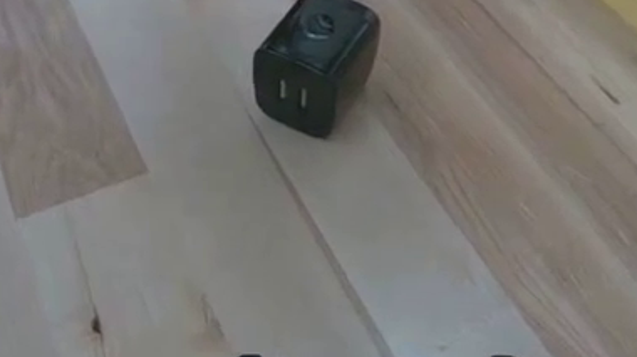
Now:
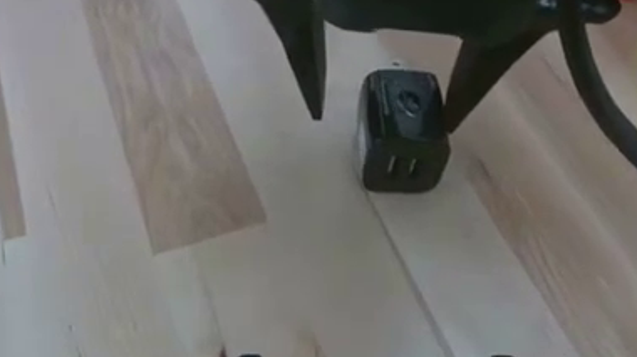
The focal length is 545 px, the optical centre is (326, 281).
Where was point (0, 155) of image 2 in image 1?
out of view
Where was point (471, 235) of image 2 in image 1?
[380, 169]
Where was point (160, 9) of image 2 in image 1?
out of view
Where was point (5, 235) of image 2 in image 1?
out of view
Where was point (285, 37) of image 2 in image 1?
moved
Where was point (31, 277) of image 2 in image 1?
out of view
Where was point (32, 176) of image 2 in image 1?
out of view
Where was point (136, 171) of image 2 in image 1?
out of view
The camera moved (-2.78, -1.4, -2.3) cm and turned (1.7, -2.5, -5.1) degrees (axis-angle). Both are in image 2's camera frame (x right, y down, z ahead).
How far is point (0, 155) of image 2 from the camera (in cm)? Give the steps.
Same point in image 1: out of view, so can't triangulate
Estimated depth ≈ 22.7 cm
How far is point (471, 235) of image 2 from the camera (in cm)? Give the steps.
Same point in image 1: (380, 169)
Lens distortion: small
Corrected for the turn = (380, 169) rotated by (-1.7, 2.5, 5.1) degrees = (413, 191)
Shift in x = 413 - 471 = -58 px
Pixels from centre = 413 - 326 = 87 px
Depth = (focal length × move right - pixels from centre × move ahead) / shift = (545 × (-2.78) - 87 × (-2.3)) / (-58) = (-1515.1 - (-200.1)) / (-58) = -1315 / (-58) = 22.7 cm
